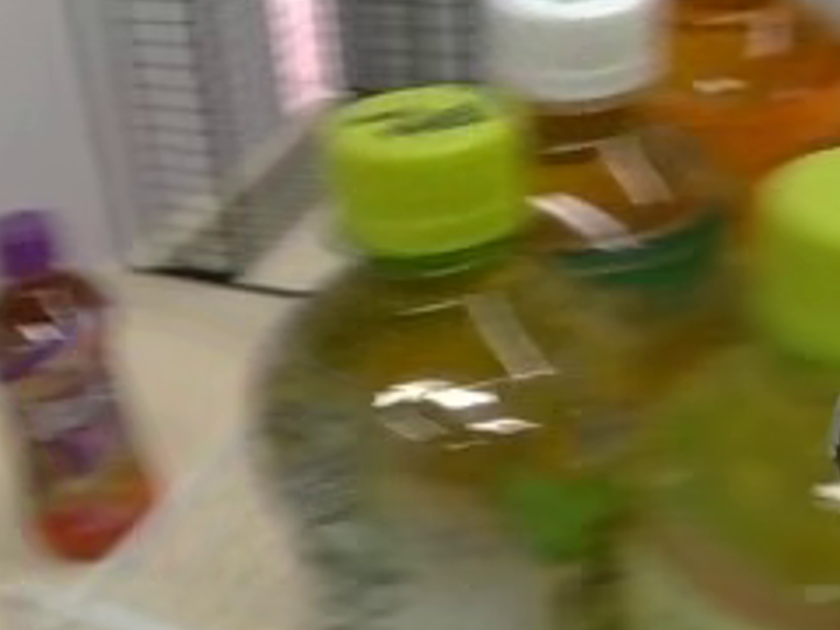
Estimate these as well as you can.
To stretch a string straight from the camera to one object, which needs the longer string, the lime cap located at (428, 162) or the orange bottle located at (761, 57)?
=> the orange bottle
If the image is turned a quarter turn counterclockwise, does the white bottle cap located at (575, 26) end up lower or higher than the lime cap located at (428, 162)?
=> higher
Which of the lime cap located at (428, 162) or the orange bottle located at (761, 57) could a straight wire from the camera reach only using the longer length?
=> the orange bottle
Wiping the photo from its left edge toward its right edge, which gets reached sooner, the lime cap located at (428, 162) or the orange bottle located at (761, 57)?
=> the lime cap
If the items were listed from top to bottom as they appear in the image, would the lime cap located at (428, 162) come after the orange bottle located at (761, 57)?
=> yes
A vertical line starts at the photo's centre and slides sideways. To reach a side edge without ever crossing the white bottle cap located at (575, 26), which way should it slide, left or right?
=> left
